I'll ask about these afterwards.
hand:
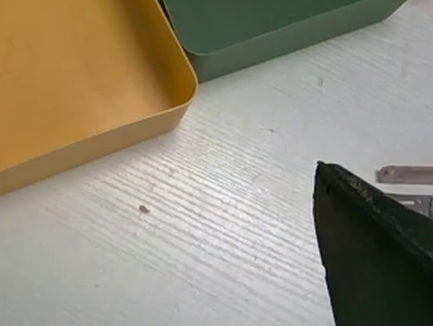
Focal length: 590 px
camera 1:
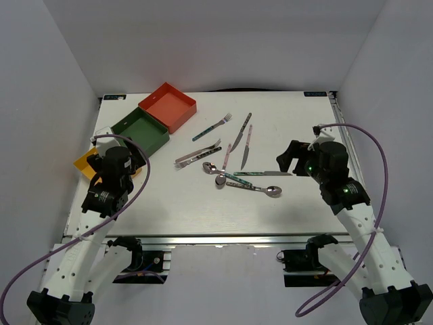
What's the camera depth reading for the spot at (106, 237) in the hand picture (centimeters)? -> 36.7cm
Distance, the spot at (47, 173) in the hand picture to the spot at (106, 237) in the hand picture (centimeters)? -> 5.5cm
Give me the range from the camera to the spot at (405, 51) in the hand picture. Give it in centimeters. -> 43.4cm
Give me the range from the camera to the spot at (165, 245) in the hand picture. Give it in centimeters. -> 37.3cm
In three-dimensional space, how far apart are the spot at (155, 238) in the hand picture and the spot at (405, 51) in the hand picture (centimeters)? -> 22.8cm
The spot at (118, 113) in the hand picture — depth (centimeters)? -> 38.3cm
